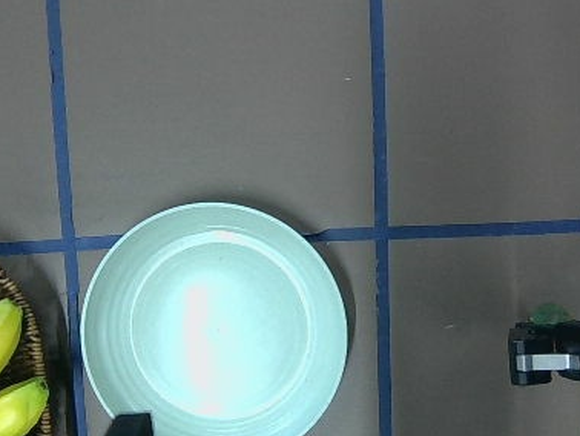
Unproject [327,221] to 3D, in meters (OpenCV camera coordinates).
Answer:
(0.028, 0.003, 0.542)

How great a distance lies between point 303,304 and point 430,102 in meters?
0.178

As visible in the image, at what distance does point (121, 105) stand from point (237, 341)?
0.197 metres

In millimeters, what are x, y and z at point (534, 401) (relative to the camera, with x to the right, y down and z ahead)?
(189, 141, 540)

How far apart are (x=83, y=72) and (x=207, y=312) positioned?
201 millimetres

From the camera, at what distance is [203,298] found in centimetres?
54.4

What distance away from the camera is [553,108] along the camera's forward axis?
0.528 meters

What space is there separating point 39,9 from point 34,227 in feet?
0.531

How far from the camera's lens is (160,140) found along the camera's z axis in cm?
54.5

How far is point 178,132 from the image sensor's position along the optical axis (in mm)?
544

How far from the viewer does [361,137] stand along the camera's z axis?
537 millimetres

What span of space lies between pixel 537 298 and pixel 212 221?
0.252 m

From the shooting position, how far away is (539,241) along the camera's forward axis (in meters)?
0.534

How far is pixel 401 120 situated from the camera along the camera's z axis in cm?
53.4

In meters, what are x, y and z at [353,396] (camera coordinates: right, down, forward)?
(0.049, 0.138, 0.548)

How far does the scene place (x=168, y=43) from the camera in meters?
0.541

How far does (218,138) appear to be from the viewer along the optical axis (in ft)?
1.781

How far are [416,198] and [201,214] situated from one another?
160 mm
